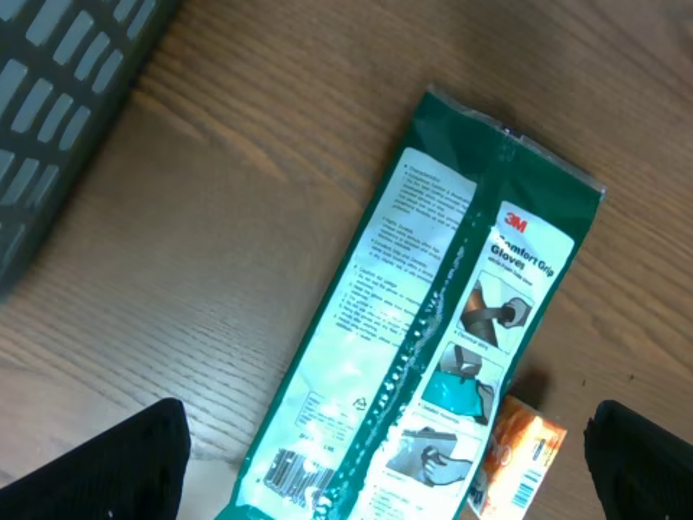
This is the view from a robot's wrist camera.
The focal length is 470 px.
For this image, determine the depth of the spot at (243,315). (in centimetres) 32.2 cm.
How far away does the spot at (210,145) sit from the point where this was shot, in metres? 0.322 m.
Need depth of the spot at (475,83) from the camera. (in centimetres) 33.0 cm.
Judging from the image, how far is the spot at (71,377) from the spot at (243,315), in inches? 4.6 in.
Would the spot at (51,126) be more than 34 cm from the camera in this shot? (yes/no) No.
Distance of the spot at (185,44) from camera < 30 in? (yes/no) Yes.
